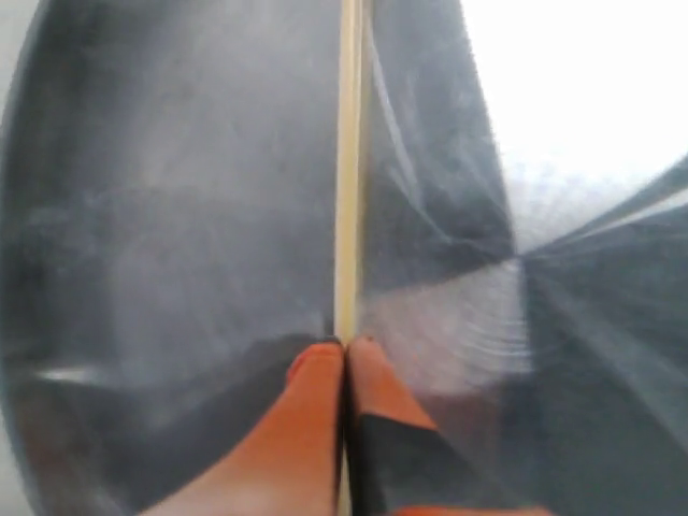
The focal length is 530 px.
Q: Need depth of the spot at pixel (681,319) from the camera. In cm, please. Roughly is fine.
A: It's roughly 12 cm from the lens.
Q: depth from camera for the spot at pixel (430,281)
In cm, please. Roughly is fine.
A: About 13 cm.
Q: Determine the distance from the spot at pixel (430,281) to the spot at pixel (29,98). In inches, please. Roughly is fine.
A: 5 in
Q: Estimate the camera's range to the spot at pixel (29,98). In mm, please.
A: Close to 145 mm.
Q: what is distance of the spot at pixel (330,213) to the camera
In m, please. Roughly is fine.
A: Close to 0.13 m.
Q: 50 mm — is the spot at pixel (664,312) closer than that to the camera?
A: No.
